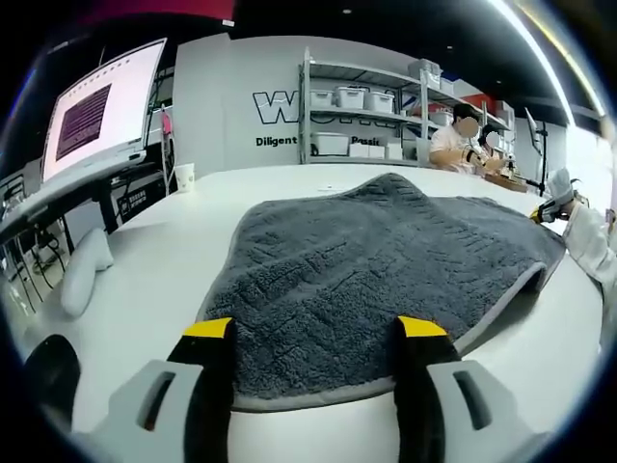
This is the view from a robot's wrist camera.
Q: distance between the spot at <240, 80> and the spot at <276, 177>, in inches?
About 92.6 in.
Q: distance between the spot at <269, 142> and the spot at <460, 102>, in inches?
About 118.9 in.
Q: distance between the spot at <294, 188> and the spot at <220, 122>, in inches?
About 92.9 in.
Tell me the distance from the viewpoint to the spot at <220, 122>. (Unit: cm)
About 212.5 cm.
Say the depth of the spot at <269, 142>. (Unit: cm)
About 244.1 cm.
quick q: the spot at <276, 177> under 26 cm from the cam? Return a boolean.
False
